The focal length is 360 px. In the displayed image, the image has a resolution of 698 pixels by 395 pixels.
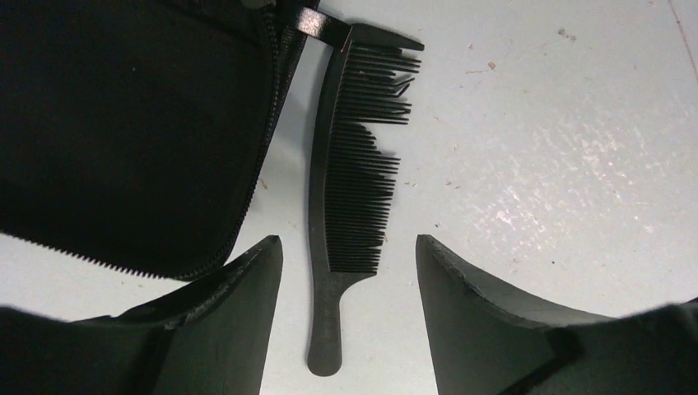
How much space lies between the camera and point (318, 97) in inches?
5.19

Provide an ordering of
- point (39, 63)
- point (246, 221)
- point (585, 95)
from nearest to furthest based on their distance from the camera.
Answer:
1. point (39, 63)
2. point (585, 95)
3. point (246, 221)

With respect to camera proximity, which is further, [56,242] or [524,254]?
[524,254]

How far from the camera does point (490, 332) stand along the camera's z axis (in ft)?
0.212

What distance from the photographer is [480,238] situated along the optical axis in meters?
0.172

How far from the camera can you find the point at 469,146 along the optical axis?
0.475 ft

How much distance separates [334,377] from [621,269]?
181mm

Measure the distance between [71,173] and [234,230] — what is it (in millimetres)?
56

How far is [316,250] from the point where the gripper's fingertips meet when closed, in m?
0.027

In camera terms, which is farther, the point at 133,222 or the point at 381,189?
the point at 381,189

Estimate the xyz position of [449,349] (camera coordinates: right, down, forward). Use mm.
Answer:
(25, 39, 91)

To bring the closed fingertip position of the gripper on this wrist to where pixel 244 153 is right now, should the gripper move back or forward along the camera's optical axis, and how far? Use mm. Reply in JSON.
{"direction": "back", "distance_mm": 28}

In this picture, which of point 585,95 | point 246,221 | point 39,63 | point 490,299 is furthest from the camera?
point 246,221

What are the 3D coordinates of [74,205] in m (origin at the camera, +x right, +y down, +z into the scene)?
(-0.095, 0.003, 0.120)

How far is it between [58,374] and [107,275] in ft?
0.551

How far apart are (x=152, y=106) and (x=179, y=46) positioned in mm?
21

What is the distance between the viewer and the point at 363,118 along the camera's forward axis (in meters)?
0.136

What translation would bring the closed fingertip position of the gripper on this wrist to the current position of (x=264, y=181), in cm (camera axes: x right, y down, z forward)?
(-3.5, -2.6, 0.2)

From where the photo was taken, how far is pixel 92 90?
0.360 ft

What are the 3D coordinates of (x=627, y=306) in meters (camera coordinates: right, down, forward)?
(0.161, 0.063, 0.204)

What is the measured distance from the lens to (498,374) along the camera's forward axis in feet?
0.205

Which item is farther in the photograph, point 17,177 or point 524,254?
point 524,254

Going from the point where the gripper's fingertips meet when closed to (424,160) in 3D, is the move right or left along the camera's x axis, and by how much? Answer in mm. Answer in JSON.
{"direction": "right", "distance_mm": 32}

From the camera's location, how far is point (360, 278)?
0.183 meters

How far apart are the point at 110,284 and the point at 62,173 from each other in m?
0.088

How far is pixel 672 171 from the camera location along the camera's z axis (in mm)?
155

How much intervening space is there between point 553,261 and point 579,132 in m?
0.072
